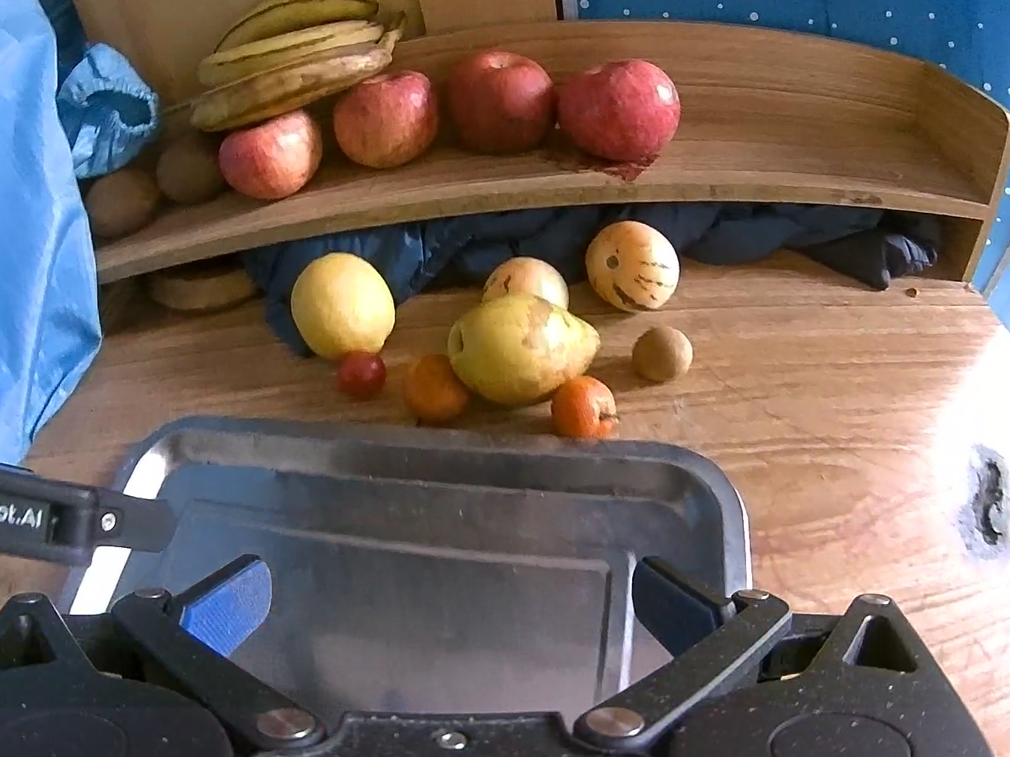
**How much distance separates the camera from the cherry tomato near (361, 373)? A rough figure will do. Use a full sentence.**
The range from the camera to the cherry tomato near (361, 373) is 28 cm.

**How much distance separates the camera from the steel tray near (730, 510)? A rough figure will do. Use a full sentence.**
The range from the camera to the steel tray near (730, 510) is 20 cm.

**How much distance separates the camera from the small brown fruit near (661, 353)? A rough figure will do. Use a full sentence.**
The range from the camera to the small brown fruit near (661, 353) is 25 cm.

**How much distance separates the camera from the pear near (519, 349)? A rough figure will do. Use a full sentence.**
The range from the camera to the pear near (519, 349) is 23 cm.

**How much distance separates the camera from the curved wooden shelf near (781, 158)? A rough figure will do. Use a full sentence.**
The range from the camera to the curved wooden shelf near (781, 158) is 27 cm.

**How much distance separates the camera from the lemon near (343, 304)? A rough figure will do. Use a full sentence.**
The range from the camera to the lemon near (343, 304) is 27 cm.

